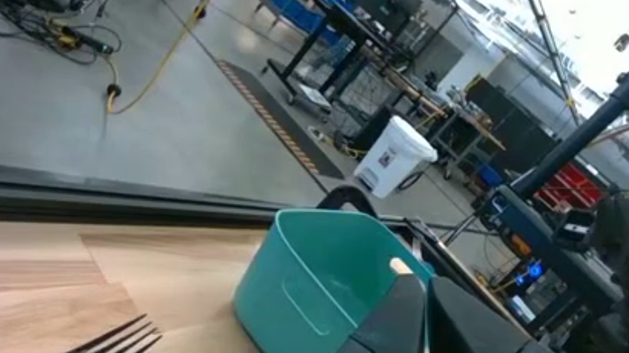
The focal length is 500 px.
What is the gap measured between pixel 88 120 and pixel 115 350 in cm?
226.0

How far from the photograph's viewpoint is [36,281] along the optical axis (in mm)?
295

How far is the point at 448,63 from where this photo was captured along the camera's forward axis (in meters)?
4.787

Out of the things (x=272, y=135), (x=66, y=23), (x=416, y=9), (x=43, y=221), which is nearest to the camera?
(x=43, y=221)

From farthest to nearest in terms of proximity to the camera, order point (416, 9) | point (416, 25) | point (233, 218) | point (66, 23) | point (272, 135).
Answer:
point (416, 25), point (416, 9), point (272, 135), point (66, 23), point (233, 218)

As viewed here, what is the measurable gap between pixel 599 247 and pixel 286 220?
1.406 feet

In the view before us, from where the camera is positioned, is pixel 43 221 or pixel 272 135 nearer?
pixel 43 221

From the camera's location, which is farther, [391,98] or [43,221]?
[391,98]

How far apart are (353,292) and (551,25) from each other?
4.682 m

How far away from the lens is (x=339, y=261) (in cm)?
48.0

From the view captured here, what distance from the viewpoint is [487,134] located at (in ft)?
15.269

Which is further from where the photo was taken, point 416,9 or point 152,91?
point 416,9

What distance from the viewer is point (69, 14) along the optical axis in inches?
122.99

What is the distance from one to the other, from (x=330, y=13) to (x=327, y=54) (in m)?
0.626

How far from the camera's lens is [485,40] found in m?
4.642

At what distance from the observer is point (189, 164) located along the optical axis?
2.595m

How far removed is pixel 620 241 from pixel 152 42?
358.5cm

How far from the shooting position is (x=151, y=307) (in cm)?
33.1

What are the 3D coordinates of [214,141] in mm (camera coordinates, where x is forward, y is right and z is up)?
(3009, -571, 195)

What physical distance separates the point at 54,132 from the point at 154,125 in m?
0.643

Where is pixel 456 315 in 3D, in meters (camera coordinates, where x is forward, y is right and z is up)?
(0.080, 0.024, -0.023)

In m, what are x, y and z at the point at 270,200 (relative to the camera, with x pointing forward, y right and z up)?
(2.886, -0.239, -0.139)

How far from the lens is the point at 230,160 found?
2970 mm
